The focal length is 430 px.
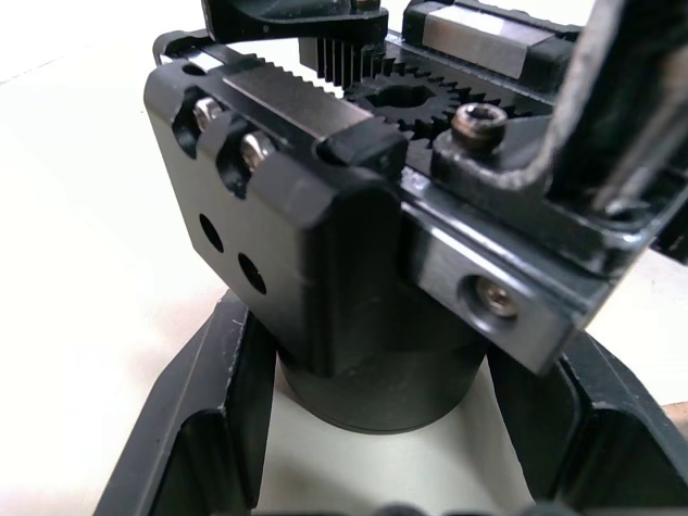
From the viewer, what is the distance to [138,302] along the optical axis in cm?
10.8

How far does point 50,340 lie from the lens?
10.1 cm

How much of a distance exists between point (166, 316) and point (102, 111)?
0.387 feet

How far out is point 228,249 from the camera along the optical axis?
55mm

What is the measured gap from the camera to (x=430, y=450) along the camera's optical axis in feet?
0.279

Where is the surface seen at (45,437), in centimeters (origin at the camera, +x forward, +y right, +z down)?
(8.6, -6.1, 3.6)

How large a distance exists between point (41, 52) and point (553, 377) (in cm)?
27.0

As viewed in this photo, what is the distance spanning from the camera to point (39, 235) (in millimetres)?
125

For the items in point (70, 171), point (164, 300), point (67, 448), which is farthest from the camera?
point (70, 171)

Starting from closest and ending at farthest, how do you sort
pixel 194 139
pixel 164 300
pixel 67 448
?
pixel 194 139
pixel 67 448
pixel 164 300

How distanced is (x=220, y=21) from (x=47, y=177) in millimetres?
117

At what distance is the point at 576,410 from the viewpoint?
59 millimetres

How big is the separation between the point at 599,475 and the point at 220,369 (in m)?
0.057

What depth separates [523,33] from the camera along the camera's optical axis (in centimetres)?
6.3

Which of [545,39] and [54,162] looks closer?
[545,39]

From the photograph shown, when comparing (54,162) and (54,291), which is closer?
(54,291)

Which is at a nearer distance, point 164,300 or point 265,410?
point 265,410

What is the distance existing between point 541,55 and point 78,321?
0.369 ft

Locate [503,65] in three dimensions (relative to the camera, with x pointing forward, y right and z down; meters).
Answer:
(0.063, 0.024, -0.029)

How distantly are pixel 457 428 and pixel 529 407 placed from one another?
0.069ft

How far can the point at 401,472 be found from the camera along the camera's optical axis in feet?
0.270

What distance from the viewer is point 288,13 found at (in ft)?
0.212

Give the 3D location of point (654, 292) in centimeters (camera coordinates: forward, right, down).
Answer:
(11.2, 8.2, 0.9)
